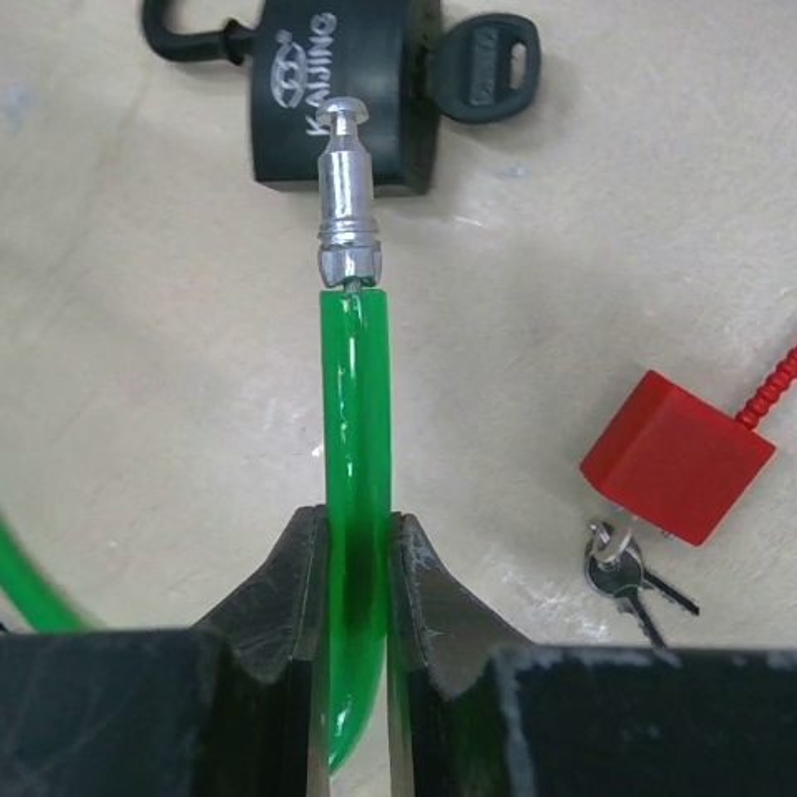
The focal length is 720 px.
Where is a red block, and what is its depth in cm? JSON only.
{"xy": [674, 457], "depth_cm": 16.4}
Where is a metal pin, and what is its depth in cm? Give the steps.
Pixel: (349, 191)
Edge pixels: (349, 97), (349, 284)
Apparent size = 284 − 97 = 187 px
True size ≈ 3.4 cm
Distance = focal length × true size ÷ apparent size = 720 × 3.4 ÷ 187 = 13.1 cm
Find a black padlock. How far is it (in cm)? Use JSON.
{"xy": [296, 100], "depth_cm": 19.2}
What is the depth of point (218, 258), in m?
0.23
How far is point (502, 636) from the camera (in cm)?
8.1
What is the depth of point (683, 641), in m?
0.19
